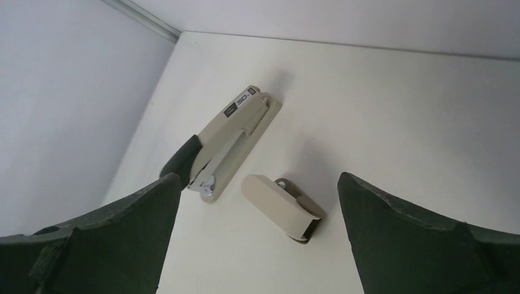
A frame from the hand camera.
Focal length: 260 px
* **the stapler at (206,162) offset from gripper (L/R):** 0.056 metres left
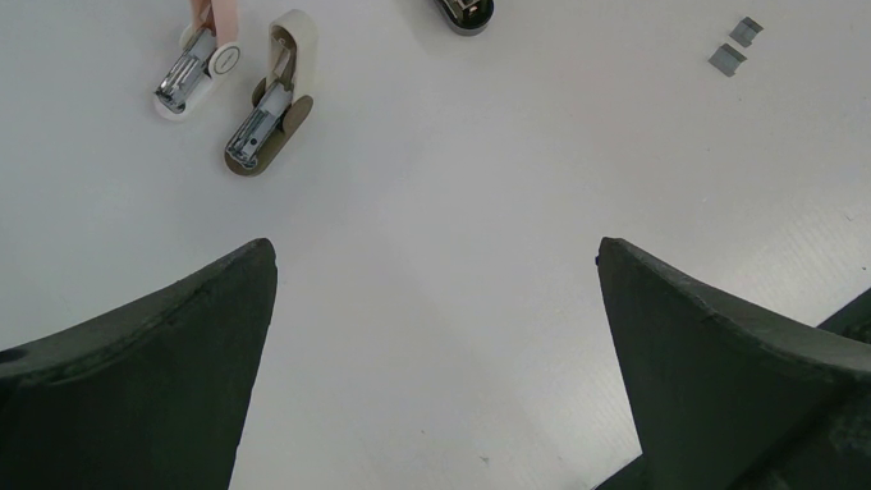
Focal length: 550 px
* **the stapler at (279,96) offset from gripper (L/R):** 0.095 metres left
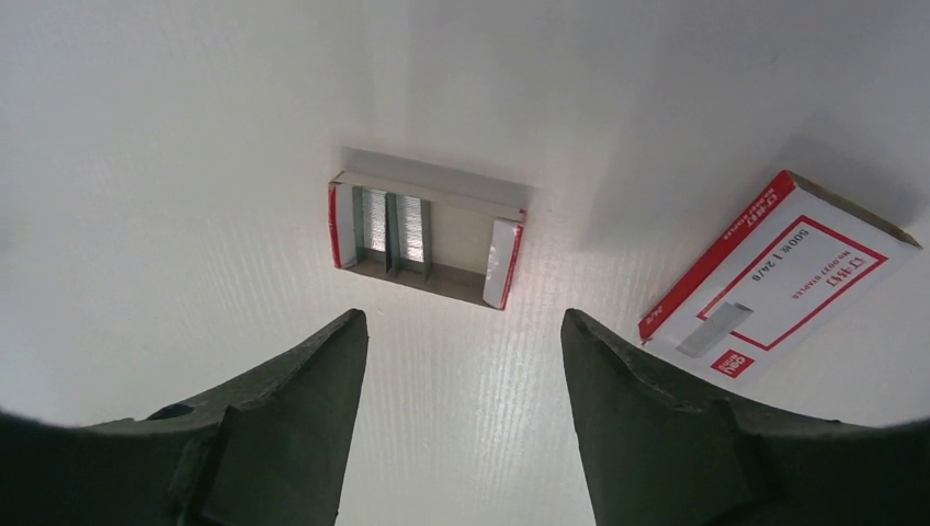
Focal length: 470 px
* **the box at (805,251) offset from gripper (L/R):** 0.094 metres right
